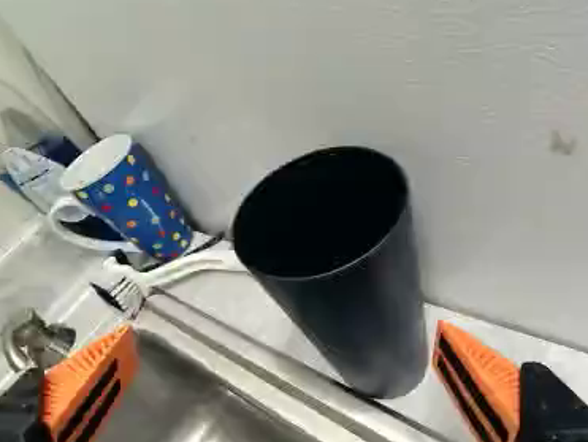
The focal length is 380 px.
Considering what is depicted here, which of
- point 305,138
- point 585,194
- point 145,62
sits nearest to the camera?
point 585,194

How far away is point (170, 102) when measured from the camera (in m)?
0.320

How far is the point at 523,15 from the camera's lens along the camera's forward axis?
141mm

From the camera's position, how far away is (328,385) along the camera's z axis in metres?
0.290

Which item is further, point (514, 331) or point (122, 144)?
point (122, 144)

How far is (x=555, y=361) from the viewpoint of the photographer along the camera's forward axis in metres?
0.252

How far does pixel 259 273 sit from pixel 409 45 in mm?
120

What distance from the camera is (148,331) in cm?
40.1

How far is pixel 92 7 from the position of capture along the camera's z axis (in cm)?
28.5

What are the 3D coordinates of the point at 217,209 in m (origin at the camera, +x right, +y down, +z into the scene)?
(-0.087, -0.012, 0.429)

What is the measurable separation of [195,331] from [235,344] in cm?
5.3

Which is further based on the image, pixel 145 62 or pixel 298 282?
pixel 145 62

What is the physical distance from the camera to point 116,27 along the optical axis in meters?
0.286

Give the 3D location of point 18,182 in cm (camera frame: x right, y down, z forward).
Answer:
(-31.0, -4.3, 41.7)

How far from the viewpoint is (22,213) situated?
0.477m

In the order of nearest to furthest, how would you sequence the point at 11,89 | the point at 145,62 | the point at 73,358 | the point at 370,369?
the point at 73,358
the point at 370,369
the point at 145,62
the point at 11,89

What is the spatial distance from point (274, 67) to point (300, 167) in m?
0.061

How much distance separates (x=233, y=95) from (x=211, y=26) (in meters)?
0.047

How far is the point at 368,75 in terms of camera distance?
0.637 ft

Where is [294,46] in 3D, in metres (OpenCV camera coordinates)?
(0.000, -0.093, 0.208)

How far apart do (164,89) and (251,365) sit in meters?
0.245

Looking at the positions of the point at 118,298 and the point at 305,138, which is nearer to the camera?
the point at 305,138

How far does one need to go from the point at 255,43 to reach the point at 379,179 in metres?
0.105
